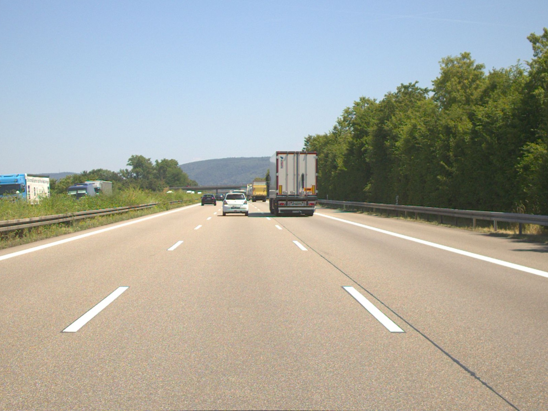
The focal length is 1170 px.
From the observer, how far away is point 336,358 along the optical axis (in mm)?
10759

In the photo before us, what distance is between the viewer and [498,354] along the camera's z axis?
11.1m

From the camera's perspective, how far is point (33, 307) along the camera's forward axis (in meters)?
15.3

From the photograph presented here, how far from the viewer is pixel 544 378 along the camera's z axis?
9776mm

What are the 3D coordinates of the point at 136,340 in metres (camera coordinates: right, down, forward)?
(-1.41, 1.38, 12.02)

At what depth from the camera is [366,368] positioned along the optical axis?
10252 mm

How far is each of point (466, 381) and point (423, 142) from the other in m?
67.5

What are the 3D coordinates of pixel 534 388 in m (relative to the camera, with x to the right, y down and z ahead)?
(2.03, 1.42, 9.18)

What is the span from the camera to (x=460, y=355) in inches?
432

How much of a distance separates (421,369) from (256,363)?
147 centimetres

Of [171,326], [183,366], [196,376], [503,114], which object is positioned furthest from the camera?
[503,114]

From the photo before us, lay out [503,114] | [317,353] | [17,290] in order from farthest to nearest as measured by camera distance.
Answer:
[503,114]
[17,290]
[317,353]

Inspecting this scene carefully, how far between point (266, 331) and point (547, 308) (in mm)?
4633

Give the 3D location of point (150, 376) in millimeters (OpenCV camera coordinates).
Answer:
(-1023, 1401, 9673)

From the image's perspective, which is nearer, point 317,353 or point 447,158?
point 317,353

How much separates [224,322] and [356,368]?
12.1 ft

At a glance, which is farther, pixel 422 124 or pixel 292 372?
pixel 422 124

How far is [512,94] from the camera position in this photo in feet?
181

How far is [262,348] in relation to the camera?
11.4 meters

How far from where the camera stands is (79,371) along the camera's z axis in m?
9.93

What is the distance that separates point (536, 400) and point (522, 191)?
42.5m

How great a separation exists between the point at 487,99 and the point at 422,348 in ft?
167

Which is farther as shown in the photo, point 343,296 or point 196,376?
point 343,296
